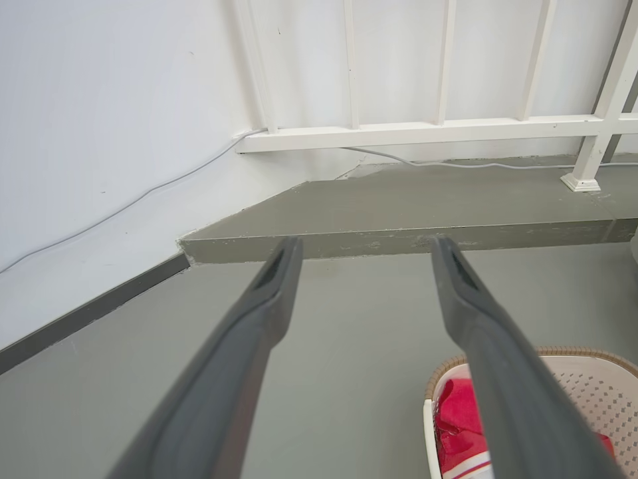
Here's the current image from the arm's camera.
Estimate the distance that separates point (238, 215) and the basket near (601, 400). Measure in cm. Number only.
79.4
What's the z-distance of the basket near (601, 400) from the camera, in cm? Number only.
39.6
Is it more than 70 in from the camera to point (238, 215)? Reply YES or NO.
NO
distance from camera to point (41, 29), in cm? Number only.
48.5
